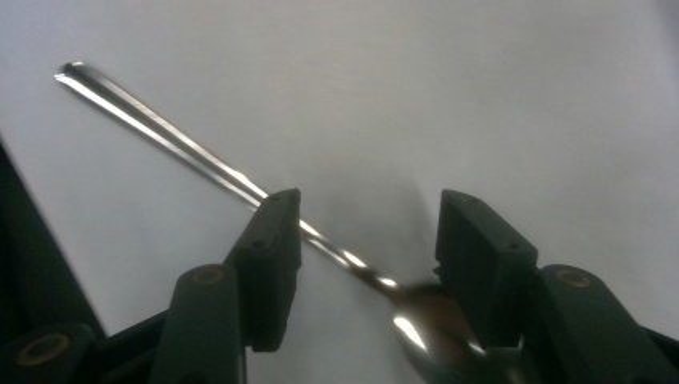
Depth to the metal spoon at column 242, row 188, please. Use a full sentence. In this image, the depth of the metal spoon at column 242, row 188 is roughly 11.9 cm.
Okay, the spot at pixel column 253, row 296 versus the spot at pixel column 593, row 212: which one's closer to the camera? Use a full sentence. In the comparison between the spot at pixel column 253, row 296 and the spot at pixel column 593, row 212, the closer to the camera is the spot at pixel column 253, row 296.
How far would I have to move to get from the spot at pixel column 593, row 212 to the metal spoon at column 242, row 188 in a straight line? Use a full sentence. The Euclidean distance from the spot at pixel column 593, row 212 to the metal spoon at column 242, row 188 measures 12.1 cm.
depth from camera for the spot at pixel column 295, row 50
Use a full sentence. Seen from the camera, the spot at pixel column 295, row 50 lies at a depth of 11.6 cm.
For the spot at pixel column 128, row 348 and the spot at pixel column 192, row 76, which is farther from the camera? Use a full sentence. Between the spot at pixel column 128, row 348 and the spot at pixel column 192, row 76, the more distant from the lens is the spot at pixel column 192, row 76.
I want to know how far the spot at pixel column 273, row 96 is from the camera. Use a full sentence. Relative to the camera, the spot at pixel column 273, row 96 sits at a depth of 11.7 cm.
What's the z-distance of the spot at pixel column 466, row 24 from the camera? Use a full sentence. From the viewpoint of this photo, the spot at pixel column 466, row 24 is 11.5 cm away.
